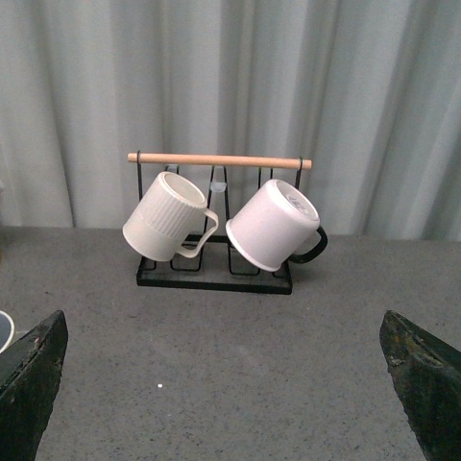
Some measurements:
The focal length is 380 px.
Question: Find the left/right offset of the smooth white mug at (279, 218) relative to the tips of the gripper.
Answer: Best guess: 10.2 cm right.

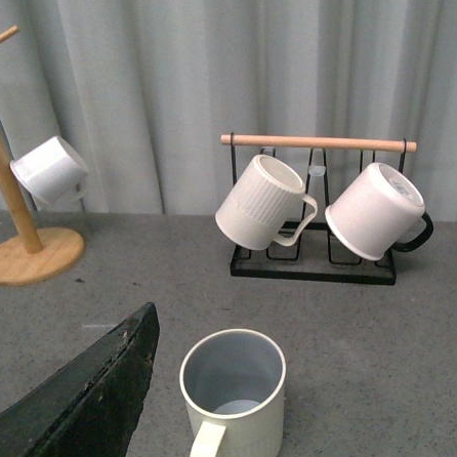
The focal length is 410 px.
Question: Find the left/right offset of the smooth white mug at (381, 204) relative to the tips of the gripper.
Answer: Best guess: 10.1 cm right.

